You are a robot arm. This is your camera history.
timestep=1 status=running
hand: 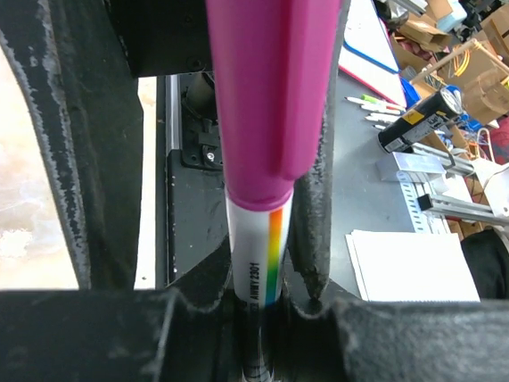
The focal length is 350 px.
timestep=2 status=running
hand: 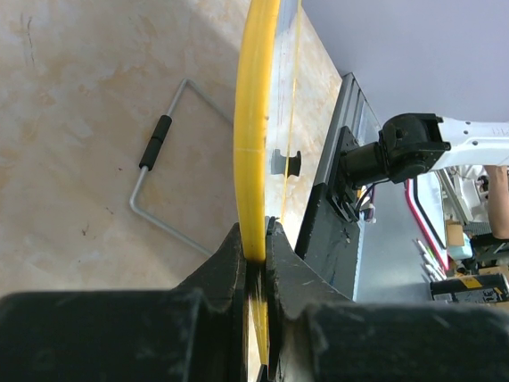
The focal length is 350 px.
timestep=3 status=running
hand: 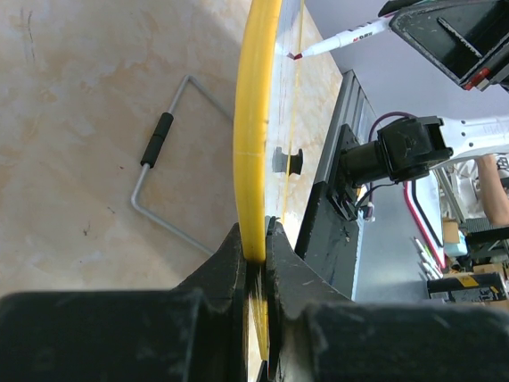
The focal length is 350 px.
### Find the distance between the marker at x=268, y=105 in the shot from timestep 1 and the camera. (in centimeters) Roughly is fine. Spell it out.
five centimetres

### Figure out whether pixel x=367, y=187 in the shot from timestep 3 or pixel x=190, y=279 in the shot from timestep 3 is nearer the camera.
pixel x=190, y=279 in the shot from timestep 3

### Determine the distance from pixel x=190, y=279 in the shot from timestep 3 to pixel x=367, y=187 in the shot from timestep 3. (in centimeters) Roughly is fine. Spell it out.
fifty-nine centimetres

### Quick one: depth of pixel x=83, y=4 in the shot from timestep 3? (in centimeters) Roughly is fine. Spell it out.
twenty-five centimetres

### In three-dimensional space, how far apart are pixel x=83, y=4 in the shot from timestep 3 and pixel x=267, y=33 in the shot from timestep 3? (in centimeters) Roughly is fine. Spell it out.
twenty-five centimetres

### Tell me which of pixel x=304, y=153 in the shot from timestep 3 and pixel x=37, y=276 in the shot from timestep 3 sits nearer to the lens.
pixel x=37, y=276 in the shot from timestep 3

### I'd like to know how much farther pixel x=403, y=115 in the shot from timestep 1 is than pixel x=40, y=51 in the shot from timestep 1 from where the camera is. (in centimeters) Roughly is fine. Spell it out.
fifty-nine centimetres

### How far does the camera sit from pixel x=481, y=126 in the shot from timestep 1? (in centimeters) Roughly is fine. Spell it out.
two hundred eighty-four centimetres

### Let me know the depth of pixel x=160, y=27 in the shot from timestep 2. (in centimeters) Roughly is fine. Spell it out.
thirty-two centimetres

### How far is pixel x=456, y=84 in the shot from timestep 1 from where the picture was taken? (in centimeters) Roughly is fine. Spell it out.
two hundred seventy-five centimetres

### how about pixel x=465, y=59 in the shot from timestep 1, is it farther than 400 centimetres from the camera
no

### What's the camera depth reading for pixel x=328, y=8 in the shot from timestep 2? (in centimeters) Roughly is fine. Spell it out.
seventy centimetres

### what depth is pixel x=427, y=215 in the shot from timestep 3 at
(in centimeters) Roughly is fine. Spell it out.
ninety-eight centimetres

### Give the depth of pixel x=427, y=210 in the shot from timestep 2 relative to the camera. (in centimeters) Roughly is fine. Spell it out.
one hundred centimetres

